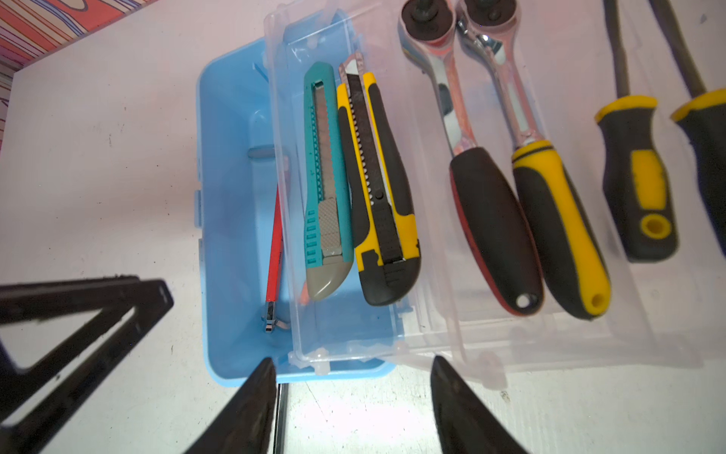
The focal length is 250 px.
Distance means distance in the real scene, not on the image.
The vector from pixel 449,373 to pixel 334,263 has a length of 0.089 m.
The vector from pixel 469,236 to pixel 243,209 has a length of 0.228 m.
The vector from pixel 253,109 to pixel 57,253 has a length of 0.383 m.
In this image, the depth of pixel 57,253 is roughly 0.387 m.
